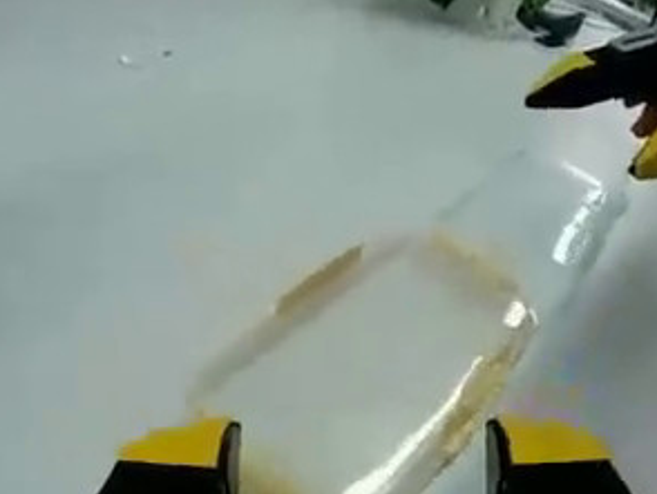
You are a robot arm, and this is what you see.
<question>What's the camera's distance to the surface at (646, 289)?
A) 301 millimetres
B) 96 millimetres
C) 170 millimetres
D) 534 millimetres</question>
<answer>A</answer>
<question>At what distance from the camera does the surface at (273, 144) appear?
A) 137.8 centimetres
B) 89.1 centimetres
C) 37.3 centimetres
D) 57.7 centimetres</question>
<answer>C</answer>
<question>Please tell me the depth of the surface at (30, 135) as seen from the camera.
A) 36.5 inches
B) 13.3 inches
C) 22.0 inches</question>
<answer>B</answer>
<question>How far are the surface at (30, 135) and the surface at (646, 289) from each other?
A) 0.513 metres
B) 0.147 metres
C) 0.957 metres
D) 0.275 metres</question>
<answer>A</answer>
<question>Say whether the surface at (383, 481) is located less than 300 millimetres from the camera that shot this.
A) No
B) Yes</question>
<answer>B</answer>
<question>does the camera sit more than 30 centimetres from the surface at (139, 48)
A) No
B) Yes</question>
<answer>B</answer>
